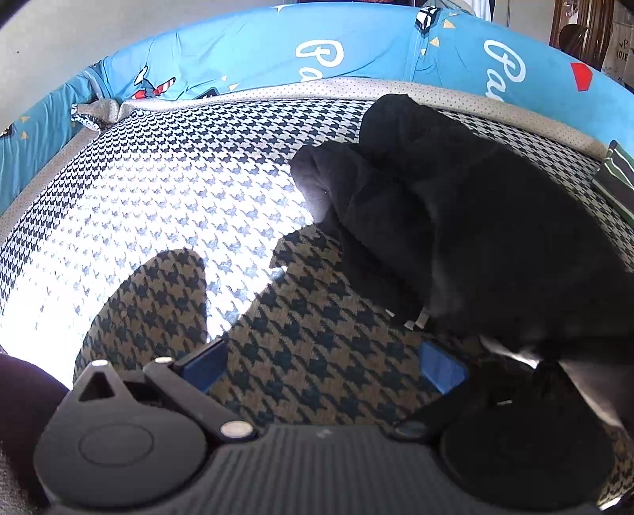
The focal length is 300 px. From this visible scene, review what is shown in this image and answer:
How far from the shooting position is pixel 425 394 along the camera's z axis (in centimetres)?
17.3

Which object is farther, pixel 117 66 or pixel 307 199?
pixel 117 66

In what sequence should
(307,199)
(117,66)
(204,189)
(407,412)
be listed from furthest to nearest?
(117,66)
(204,189)
(307,199)
(407,412)

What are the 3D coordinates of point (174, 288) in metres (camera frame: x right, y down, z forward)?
(-0.129, 0.013, 0.233)

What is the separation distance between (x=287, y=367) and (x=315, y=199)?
14.0 centimetres

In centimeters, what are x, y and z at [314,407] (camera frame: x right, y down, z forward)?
(-0.6, 8.5, 17.4)

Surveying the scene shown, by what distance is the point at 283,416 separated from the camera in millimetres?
172

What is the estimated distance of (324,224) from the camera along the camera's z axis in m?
0.243

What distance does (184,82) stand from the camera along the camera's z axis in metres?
0.441

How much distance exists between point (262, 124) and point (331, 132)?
0.350 ft

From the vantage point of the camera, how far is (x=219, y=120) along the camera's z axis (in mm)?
405

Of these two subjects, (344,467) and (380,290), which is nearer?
(344,467)

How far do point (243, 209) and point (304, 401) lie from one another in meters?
0.195

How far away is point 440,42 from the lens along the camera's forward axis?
0.339 m

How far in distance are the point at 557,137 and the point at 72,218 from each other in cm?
77.5

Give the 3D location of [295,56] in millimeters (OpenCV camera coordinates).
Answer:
(-48, -363, 395)

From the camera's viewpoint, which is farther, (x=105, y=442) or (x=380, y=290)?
(x=380, y=290)

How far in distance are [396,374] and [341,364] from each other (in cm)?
3.8

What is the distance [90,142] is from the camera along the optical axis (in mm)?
436

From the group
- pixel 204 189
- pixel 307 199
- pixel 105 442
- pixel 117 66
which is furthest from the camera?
pixel 117 66

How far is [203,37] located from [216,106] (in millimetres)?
164

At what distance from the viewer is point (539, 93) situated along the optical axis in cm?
33.2

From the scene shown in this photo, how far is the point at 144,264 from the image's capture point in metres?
0.250
